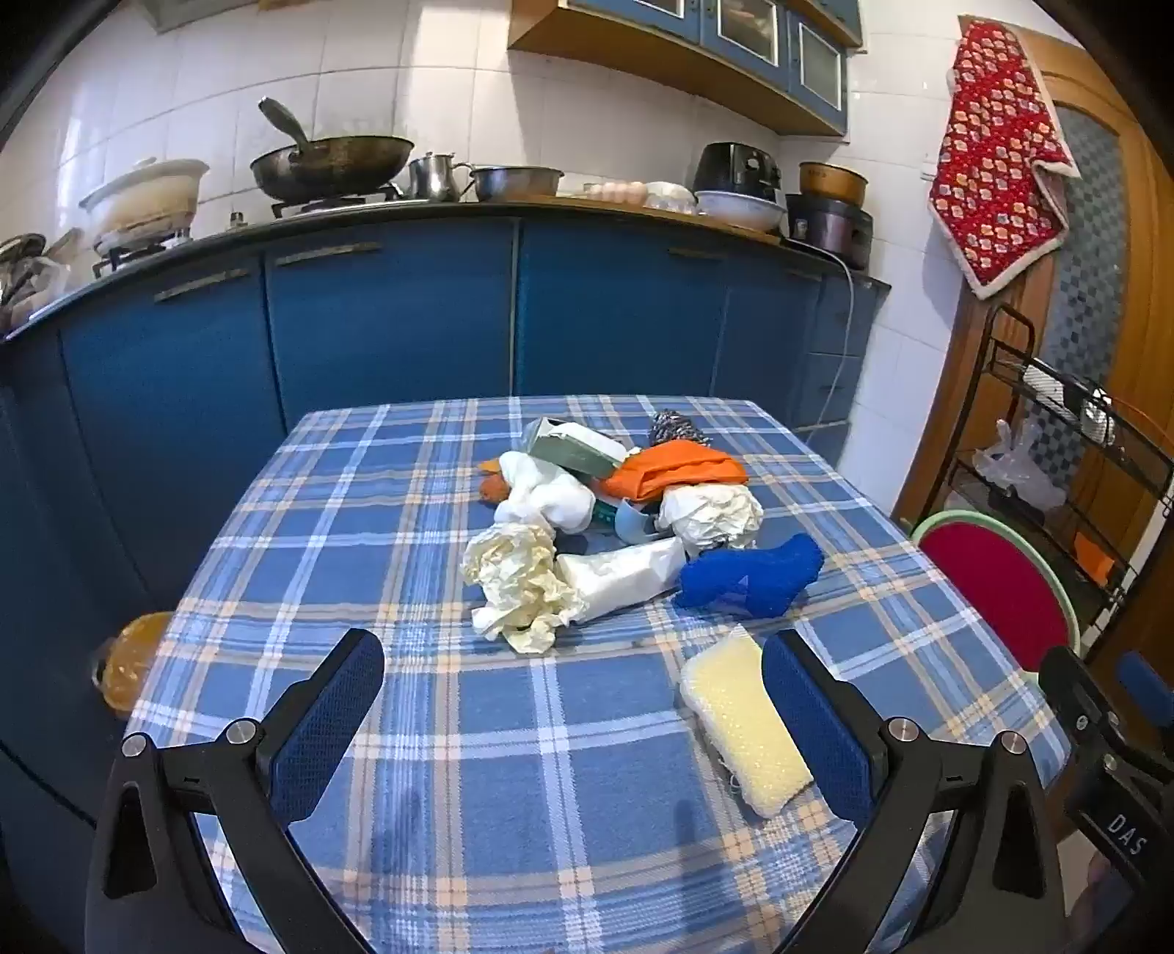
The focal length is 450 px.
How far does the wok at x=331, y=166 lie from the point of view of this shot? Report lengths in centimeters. That's 51.3cm.
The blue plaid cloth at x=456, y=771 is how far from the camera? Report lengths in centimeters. 16.4cm, roughly.
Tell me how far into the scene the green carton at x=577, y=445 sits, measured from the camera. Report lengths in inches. It's roughly 10.8in from the lens.
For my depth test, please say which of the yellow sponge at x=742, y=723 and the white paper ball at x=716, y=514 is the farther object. The white paper ball.
